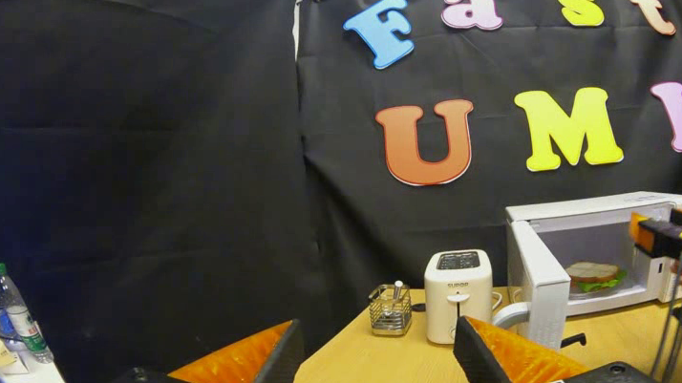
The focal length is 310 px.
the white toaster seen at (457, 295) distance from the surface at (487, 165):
54.2 centimeters.
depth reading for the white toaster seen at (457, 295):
44.4 centimeters.
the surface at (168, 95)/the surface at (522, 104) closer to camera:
The surface at (168, 95).
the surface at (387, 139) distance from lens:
94.8 centimeters.
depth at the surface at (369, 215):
96.3 centimeters.
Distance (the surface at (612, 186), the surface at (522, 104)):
42.0 centimeters.
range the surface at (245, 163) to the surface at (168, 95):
30.8 centimeters.
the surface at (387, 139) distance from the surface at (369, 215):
27.9 centimeters.
